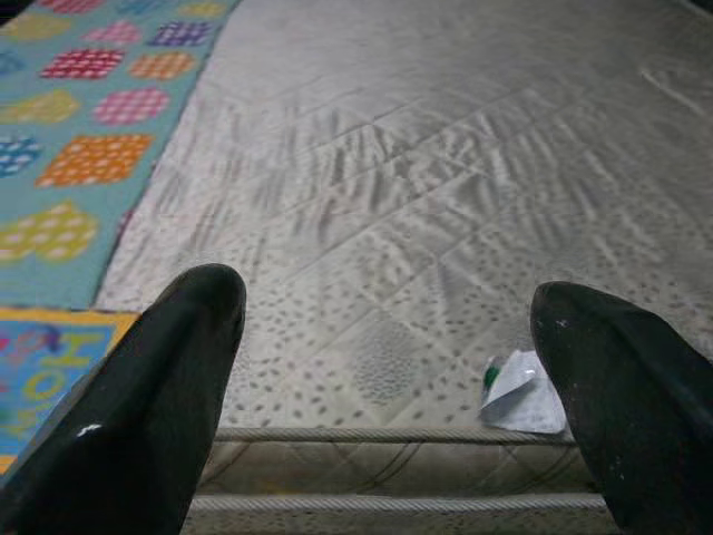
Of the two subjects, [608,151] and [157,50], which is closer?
[608,151]

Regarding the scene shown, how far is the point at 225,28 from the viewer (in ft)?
3.531

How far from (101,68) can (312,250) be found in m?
0.702

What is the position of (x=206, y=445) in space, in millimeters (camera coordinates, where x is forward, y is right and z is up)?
(82, -28, -32)

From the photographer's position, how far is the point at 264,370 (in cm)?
43.5

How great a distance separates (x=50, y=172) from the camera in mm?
663

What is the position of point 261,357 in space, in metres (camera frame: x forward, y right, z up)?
(0.444, -0.098, -0.088)

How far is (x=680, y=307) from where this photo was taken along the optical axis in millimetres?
493

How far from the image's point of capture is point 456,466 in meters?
0.392

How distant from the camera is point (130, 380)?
0.061 m

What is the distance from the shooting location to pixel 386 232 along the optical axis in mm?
572

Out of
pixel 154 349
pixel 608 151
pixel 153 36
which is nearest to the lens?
pixel 154 349

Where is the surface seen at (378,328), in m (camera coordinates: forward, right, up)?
(0.469, 0.018, -0.062)

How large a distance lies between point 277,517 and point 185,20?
1.132 metres

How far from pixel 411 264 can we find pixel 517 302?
0.126 m

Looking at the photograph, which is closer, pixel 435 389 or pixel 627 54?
pixel 435 389

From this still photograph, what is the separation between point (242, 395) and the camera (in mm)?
417

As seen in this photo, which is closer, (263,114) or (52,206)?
(52,206)

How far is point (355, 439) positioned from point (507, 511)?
6.39 inches

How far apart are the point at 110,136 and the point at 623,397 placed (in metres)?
0.836

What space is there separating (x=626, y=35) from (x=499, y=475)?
1.160 meters

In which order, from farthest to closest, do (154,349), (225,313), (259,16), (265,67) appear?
1. (259,16)
2. (265,67)
3. (225,313)
4. (154,349)

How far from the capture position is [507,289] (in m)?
0.507
